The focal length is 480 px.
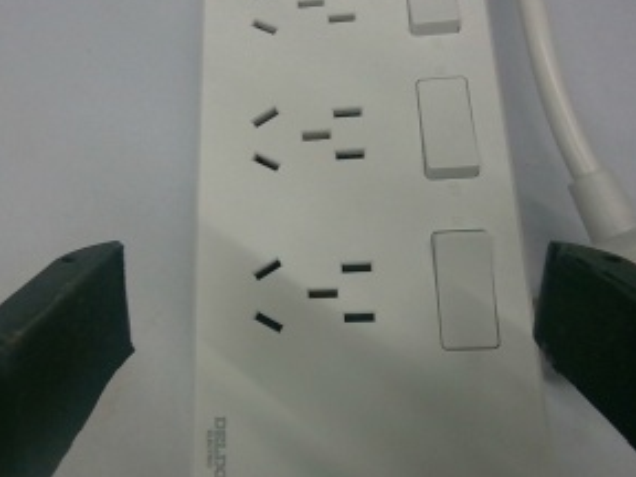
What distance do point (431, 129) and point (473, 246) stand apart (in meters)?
0.034

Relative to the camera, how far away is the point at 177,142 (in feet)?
0.546

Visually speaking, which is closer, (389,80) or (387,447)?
(387,447)

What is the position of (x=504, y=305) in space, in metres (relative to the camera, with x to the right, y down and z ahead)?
(0.045, 0.016, 0.121)

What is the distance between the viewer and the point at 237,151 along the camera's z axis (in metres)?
0.138

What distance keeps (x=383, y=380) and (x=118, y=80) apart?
0.142m

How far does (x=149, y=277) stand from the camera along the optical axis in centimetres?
15.6

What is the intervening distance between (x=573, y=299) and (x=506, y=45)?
110 millimetres

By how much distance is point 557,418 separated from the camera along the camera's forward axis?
5.38 inches

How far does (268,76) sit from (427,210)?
0.202 ft

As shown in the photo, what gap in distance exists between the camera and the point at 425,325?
0.398 feet

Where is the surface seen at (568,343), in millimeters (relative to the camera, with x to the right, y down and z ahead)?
(44, 19, 88)

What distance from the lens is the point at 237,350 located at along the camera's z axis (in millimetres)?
124

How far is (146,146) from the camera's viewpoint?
0.167 m

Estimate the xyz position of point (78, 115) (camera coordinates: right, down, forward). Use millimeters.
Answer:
(-90, -46, 173)

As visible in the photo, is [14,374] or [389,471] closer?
[14,374]

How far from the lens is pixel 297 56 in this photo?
14.3 cm

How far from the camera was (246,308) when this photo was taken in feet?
0.415

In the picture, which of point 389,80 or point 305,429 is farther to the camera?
point 389,80

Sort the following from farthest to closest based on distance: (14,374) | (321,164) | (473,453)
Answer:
(321,164) → (473,453) → (14,374)

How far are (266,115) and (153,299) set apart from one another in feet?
0.227

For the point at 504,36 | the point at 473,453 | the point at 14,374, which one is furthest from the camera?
the point at 504,36
